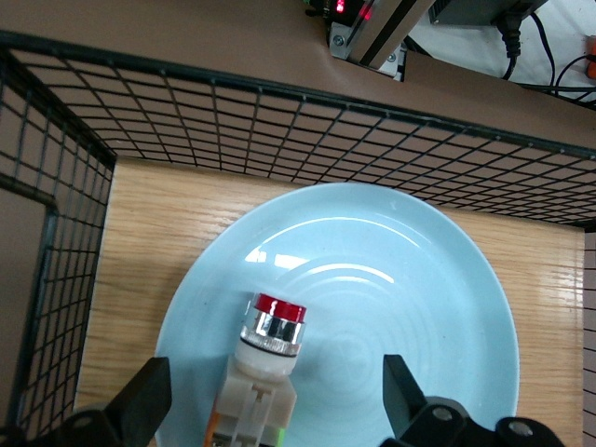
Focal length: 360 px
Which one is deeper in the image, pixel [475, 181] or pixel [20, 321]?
Pixel [20, 321]

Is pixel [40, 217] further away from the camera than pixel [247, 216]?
Yes

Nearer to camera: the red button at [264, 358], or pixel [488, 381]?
The red button at [264, 358]

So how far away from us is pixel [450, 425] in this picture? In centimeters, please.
Approx. 9.9 cm

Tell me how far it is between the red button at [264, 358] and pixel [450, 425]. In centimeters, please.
Approx. 8.0 cm

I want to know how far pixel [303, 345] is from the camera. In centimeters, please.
Approx. 18.8 cm

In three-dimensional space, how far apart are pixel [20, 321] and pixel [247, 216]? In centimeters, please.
Approx. 26.1 cm

